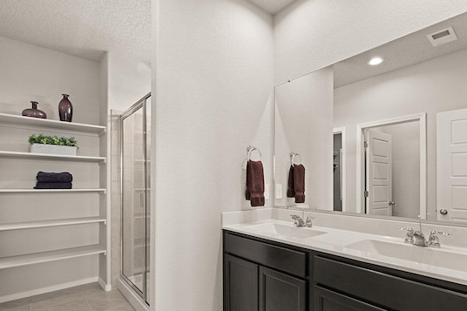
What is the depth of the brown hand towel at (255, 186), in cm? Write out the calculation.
Opposite edges: (255, 160), (255, 206)
True size ≈ 36.7 cm
Size in pixels = 206 − 160 = 46 px
Focal length ≈ 280 px
Distance = focal length × true size ÷ size in pixels = 280 × 36.7 ÷ 46 = 223.4 cm
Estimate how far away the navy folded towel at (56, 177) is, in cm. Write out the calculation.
Opposite edges: (35, 176), (72, 177)
True size ≈ 39.9 cm
Size in pixels = √((72 − 35)² + (177 − 176)²) = 37 px
Distance = focal length × true size ÷ size in pixels = 280 × 39.9 ÷ 37 = 301.9 cm
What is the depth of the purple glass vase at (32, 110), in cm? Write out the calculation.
Opposite edges: (21, 111), (46, 115)
True size ≈ 26.3 cm
Size in pixels = √((46 − 21)² + (115 − 111)²) = 25 px
Distance = focal length × true size ÷ size in pixels = 280 × 26.3 ÷ 25 = 294.6 cm
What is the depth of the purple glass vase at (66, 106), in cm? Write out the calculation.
Opposite edges: (65, 93), (65, 121)
True size ≈ 30.9 cm
Size in pixels = 121 − 93 = 28 px
Distance = focal length × true size ÷ size in pixels = 280 × 30.9 ÷ 28 = 309.0 cm
